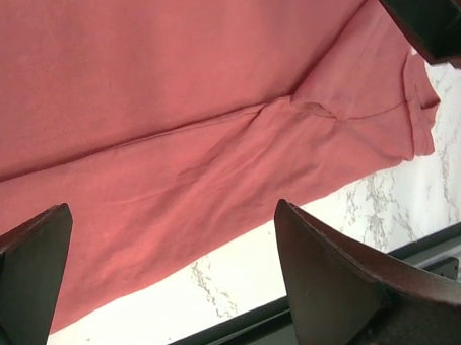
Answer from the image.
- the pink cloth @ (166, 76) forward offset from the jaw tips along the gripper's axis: 16.3 centimetres
